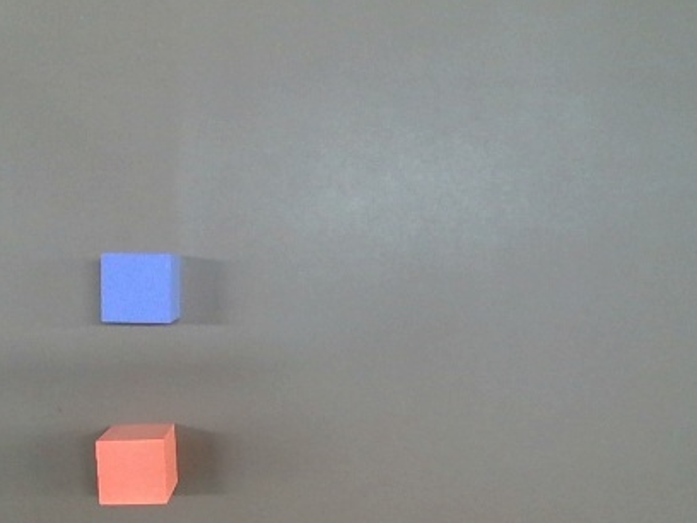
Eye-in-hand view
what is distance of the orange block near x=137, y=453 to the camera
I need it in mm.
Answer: 589
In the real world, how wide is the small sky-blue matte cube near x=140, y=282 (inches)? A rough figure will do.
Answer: 3
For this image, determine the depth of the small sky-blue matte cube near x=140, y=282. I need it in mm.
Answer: 568
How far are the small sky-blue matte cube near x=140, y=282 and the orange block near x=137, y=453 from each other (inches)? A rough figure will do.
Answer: 6
